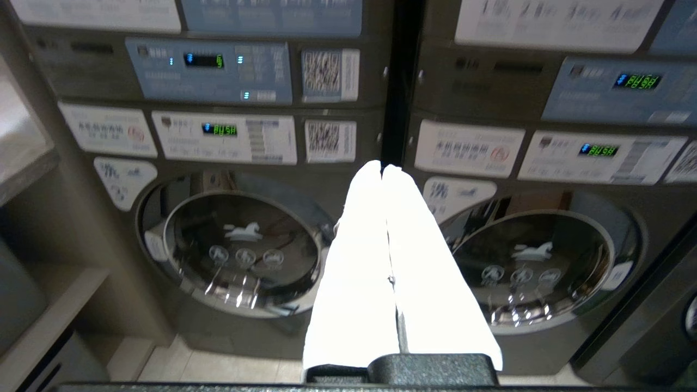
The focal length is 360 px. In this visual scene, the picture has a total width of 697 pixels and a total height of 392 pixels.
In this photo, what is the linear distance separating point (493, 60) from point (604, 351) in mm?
1085

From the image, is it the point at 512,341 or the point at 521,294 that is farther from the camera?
the point at 512,341

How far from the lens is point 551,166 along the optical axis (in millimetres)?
696

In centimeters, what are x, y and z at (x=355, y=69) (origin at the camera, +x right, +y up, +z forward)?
(1.5, 22.5, 61.8)

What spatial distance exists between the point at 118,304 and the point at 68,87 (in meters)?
0.783

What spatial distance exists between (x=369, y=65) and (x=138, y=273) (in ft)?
3.029

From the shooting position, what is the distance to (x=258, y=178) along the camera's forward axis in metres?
0.786

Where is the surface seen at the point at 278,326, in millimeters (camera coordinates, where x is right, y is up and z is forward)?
(-220, -408, 1152)

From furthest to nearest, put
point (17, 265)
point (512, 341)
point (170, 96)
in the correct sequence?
point (512, 341), point (17, 265), point (170, 96)

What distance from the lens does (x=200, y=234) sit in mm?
933

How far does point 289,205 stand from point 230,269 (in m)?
0.317

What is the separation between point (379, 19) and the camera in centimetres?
56.9

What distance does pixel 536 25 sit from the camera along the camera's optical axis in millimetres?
537

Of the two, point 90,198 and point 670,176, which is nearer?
point 670,176

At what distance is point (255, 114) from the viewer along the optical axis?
674mm

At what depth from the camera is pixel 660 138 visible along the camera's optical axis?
644 mm

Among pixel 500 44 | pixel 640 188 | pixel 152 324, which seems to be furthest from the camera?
pixel 152 324

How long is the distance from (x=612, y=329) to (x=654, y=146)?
27.46 inches

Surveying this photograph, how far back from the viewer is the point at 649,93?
0.590 m

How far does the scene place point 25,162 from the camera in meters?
0.734

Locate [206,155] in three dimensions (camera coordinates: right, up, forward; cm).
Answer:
(-29.2, 9.2, 74.4)

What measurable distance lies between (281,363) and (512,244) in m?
0.888
